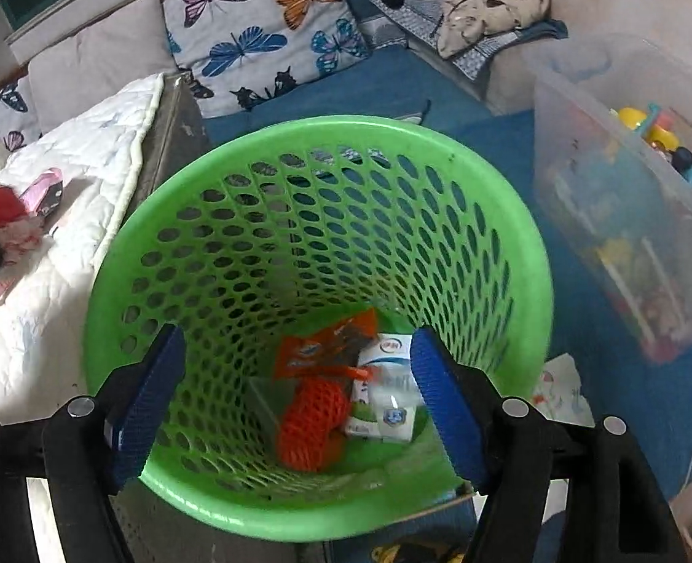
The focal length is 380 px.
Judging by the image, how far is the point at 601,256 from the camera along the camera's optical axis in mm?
427

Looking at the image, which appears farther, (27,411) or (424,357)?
(27,411)

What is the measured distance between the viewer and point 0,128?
2.782 feet

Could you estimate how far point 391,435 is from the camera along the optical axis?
0.327 m

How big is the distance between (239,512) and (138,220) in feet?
0.655

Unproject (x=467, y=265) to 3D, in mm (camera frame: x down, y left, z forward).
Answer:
(-10, -87, 261)

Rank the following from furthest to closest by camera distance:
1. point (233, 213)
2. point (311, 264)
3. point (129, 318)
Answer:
point (311, 264) → point (233, 213) → point (129, 318)

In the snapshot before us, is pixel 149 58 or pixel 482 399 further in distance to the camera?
pixel 149 58

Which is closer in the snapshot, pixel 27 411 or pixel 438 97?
pixel 27 411

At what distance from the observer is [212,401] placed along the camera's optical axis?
0.941 ft

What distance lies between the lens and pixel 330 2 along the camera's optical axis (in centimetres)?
91.7

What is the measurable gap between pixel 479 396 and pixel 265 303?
31.1 cm

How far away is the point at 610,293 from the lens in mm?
426

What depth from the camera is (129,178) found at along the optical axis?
0.300 meters

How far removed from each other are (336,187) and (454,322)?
0.484ft

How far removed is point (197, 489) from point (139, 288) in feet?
0.490

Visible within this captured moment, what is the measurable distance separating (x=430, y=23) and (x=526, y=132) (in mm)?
420

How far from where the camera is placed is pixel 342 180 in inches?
11.64

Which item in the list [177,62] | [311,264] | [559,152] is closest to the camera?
[311,264]

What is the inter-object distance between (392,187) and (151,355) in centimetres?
23.1

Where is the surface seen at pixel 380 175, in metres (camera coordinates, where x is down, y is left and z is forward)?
(-0.080, -0.028, 0.281)

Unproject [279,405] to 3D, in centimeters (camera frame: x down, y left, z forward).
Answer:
(11.7, 5.8, 33.7)

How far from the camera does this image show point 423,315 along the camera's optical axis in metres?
0.372
